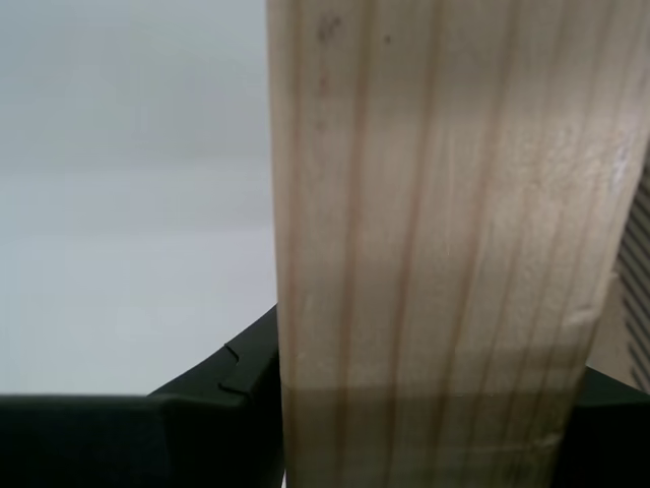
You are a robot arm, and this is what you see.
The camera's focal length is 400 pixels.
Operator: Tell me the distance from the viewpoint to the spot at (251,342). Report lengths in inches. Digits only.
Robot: 3.0
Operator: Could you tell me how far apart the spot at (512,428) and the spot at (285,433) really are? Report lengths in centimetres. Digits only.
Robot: 3.5
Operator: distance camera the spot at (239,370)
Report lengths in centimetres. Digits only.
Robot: 6.5
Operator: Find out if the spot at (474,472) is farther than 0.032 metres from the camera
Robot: yes
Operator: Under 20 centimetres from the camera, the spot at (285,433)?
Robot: yes
